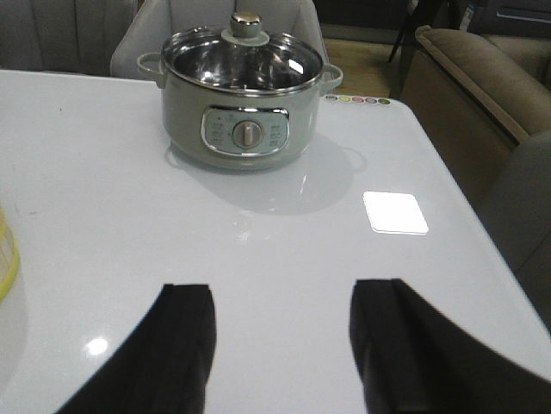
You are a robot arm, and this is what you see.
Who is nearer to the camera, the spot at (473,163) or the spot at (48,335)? spot at (48,335)
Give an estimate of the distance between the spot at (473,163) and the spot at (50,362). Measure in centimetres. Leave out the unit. 121.6
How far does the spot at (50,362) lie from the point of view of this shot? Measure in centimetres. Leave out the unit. 39.8
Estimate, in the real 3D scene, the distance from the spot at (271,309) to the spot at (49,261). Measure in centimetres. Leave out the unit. 25.8
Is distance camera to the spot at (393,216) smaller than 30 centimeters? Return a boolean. false
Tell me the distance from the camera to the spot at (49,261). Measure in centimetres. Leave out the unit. 48.7
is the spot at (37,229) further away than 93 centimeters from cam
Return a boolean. false
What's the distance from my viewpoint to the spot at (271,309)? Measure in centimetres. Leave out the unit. 46.4
